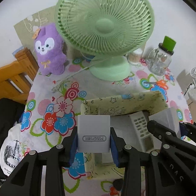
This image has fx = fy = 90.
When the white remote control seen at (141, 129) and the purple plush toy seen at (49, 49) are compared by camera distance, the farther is the purple plush toy.
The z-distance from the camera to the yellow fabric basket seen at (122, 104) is 19.7cm.
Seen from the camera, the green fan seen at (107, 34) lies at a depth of 15.3cm.
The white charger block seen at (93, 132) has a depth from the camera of 9.9cm.
